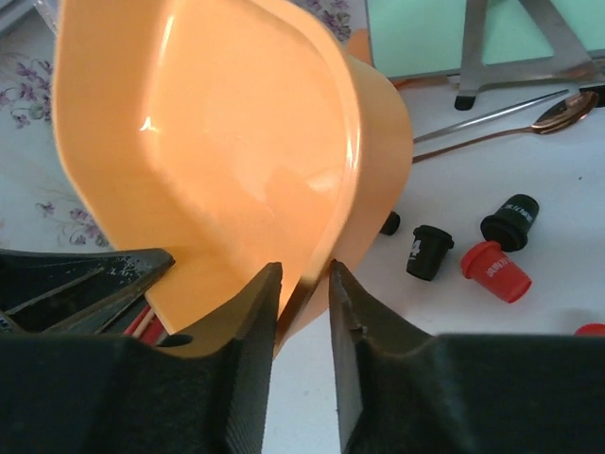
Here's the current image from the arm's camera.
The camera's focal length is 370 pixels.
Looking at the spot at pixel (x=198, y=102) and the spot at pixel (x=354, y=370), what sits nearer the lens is the spot at pixel (x=354, y=370).
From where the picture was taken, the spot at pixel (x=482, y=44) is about 14.7 inches away.
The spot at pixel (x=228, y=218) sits 9.9 inches from the camera.
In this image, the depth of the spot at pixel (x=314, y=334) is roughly 14.3 inches.
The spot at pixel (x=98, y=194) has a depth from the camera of 9.8 inches.
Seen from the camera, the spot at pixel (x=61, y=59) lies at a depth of 9.3 inches.
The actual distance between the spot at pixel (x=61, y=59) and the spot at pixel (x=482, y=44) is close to 14.6 inches.
